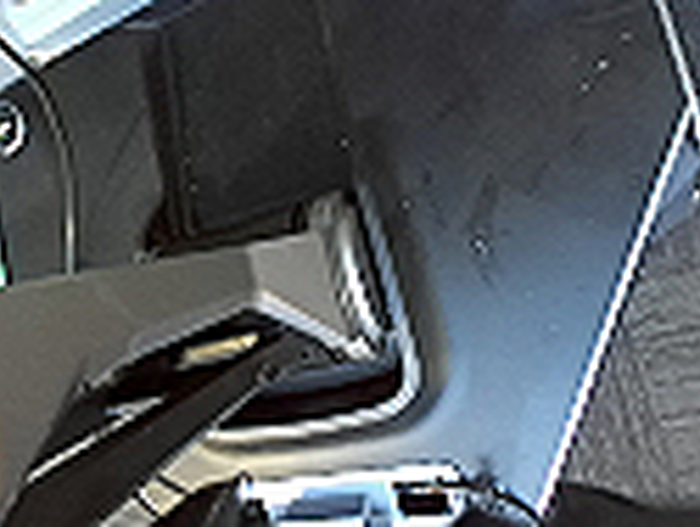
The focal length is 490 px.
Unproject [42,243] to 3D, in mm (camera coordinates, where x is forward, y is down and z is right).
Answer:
(510, -21, -335)

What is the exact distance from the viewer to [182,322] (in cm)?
19.0

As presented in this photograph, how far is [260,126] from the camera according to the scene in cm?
48.1

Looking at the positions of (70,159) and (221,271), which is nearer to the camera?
(221,271)

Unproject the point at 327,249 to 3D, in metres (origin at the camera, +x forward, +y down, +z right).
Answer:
(0.339, -0.010, -0.016)

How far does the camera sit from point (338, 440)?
16.60 inches

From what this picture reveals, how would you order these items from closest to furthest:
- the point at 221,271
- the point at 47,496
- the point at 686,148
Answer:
the point at 47,496, the point at 221,271, the point at 686,148

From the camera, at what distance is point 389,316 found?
1.294 feet

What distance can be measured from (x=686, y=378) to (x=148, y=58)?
2.437 feet

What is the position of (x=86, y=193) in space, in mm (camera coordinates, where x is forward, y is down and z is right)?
(492, -73, -275)

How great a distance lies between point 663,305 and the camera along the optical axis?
0.636m

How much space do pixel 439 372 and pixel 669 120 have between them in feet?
0.821

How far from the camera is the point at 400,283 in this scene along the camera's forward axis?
16.30 inches

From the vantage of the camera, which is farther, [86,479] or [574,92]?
[574,92]

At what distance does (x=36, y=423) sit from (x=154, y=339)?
5.4 cm

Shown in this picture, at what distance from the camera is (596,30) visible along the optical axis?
0.381 metres

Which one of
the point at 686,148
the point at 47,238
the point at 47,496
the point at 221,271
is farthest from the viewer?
the point at 47,238

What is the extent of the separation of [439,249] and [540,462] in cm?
18.2

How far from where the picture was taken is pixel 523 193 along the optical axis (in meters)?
0.394

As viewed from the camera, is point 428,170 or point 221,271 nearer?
point 221,271

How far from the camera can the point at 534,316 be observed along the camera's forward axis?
15.33 inches

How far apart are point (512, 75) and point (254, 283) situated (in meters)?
0.283

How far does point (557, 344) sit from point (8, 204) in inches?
22.45
